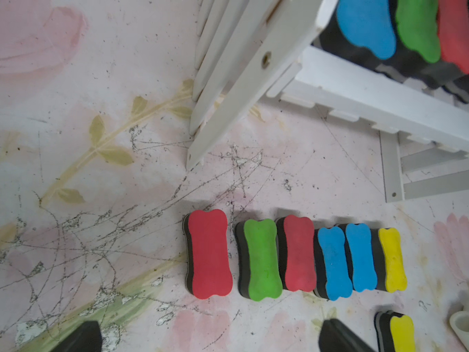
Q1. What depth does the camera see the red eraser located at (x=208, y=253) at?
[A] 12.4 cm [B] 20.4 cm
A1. B

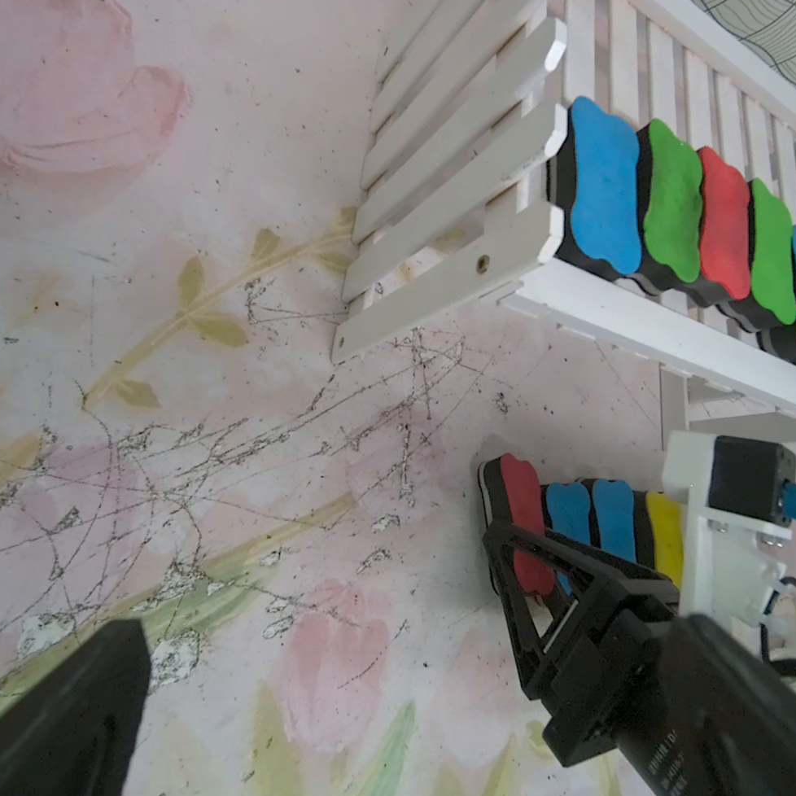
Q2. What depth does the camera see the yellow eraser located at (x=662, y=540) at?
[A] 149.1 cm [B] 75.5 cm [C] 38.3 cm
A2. C

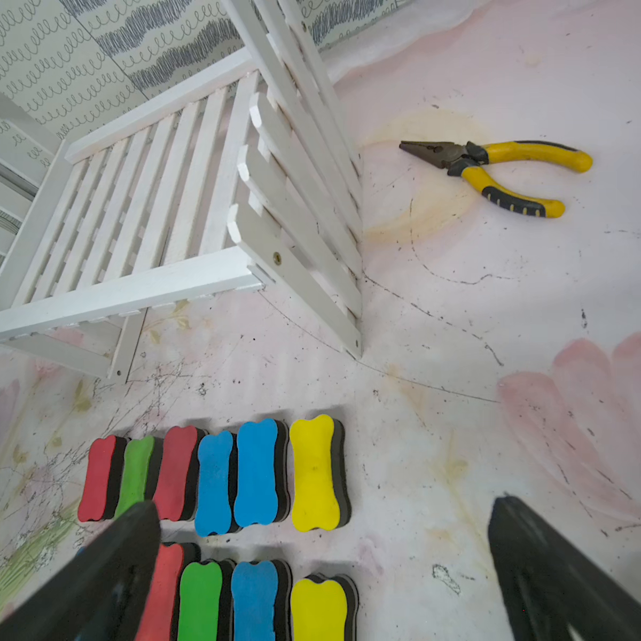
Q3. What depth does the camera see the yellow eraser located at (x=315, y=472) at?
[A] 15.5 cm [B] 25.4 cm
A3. B

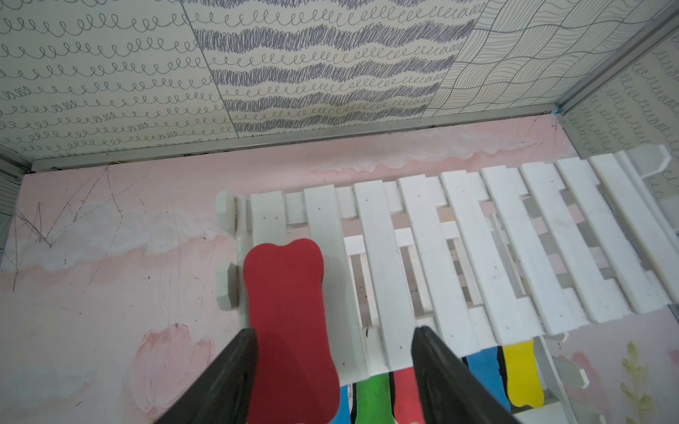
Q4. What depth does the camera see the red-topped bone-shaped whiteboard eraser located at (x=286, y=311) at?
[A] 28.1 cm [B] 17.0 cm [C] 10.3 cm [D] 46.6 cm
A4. C

